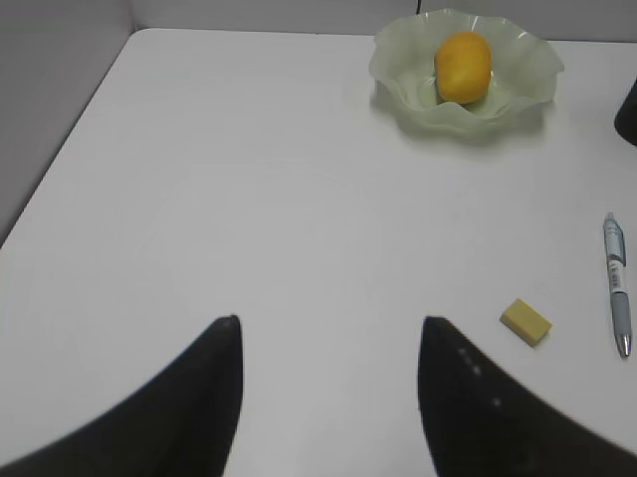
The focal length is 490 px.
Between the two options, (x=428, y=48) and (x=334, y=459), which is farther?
(x=428, y=48)

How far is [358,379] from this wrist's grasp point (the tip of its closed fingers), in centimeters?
25.6

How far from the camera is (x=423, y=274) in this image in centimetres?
42.2

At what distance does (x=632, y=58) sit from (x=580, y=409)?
513 millimetres

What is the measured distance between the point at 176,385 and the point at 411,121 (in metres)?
0.513

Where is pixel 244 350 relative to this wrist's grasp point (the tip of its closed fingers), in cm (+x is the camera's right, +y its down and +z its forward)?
(-6.0, 6.4, 25.7)

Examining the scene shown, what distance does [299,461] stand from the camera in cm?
32.5

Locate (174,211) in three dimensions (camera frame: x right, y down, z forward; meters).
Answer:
(-0.139, -0.010, 0.472)

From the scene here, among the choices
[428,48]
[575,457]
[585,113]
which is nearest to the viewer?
[575,457]

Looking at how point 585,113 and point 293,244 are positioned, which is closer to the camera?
point 293,244

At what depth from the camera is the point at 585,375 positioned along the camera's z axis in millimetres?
364

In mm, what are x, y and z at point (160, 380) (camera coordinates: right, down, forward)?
(-28, 28, 88)

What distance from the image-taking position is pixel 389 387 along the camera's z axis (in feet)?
1.172

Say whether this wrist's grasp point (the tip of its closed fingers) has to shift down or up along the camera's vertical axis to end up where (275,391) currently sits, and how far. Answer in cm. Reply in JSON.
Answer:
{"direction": "down", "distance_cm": 8.8}

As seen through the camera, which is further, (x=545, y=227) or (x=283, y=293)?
(x=545, y=227)

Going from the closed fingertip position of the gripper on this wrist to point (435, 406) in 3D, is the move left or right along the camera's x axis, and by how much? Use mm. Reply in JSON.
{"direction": "right", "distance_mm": 22}

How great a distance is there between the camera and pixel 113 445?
0.068 meters

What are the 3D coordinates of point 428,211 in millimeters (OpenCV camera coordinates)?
(106, -10, 471)

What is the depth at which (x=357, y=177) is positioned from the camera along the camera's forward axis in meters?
0.502

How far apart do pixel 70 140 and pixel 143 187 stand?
0.119 meters

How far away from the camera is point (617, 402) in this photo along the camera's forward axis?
350 mm

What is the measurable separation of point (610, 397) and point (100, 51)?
0.634 m

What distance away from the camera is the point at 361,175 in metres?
0.503

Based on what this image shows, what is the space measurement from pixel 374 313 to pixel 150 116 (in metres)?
0.353

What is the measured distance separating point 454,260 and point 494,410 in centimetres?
36.5

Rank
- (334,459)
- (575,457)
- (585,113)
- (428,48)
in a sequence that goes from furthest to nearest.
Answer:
(428,48), (585,113), (334,459), (575,457)

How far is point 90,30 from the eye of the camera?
0.578 meters
